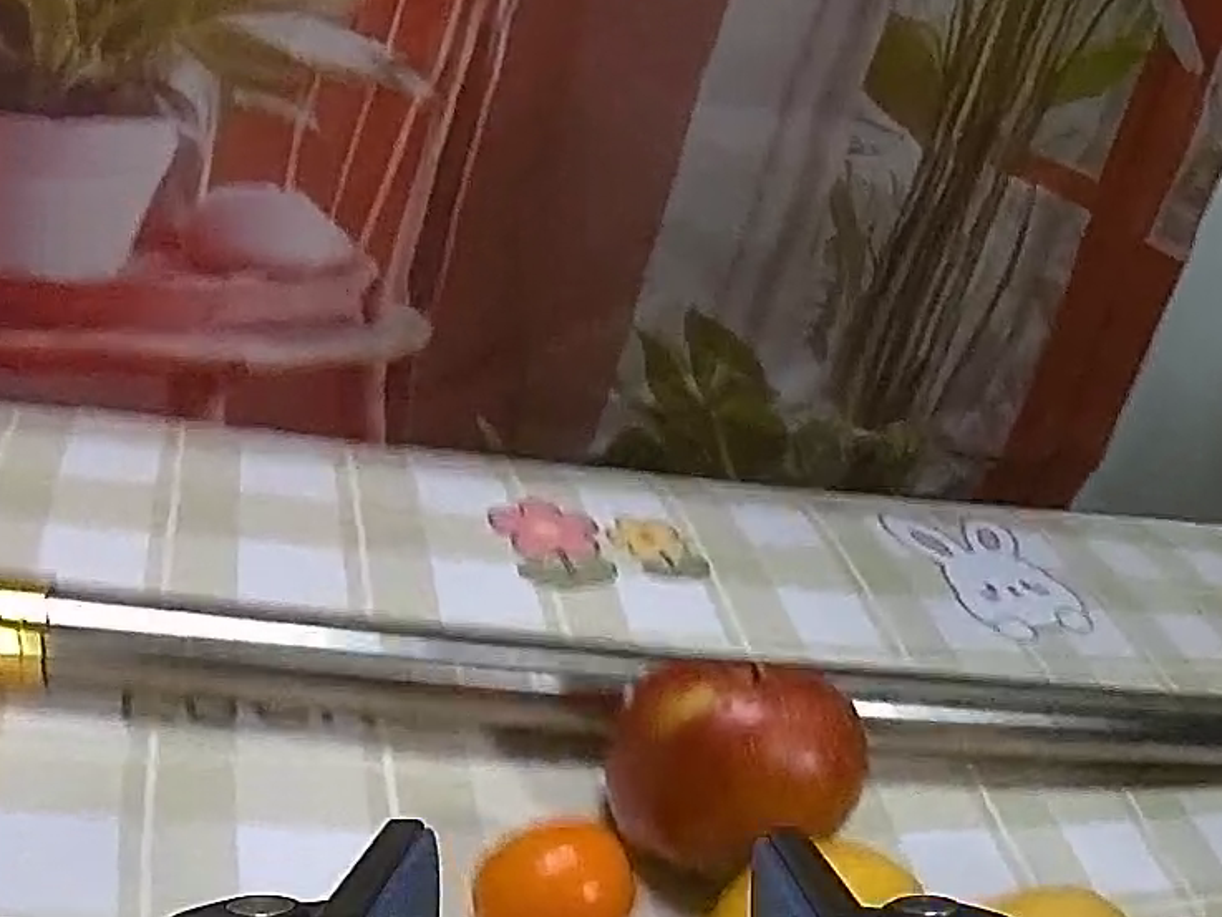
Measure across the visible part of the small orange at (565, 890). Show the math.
True span: about 3.9 cm
Endpoints: (473, 890), (635, 890)
Span in pixels = 635 - 473 = 162 px
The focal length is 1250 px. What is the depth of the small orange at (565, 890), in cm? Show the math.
Distance from the camera = focal length * true span / span in pixels = 1250 * 3.9 / 162 = 30.1 cm
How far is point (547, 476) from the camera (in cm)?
49.8
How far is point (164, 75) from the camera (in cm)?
52.6
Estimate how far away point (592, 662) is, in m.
0.358
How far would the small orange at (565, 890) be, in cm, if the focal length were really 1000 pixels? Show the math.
Distance from the camera = focal length * true span / span in pixels = 1000 * 3.9 / 162 = 24.1 cm
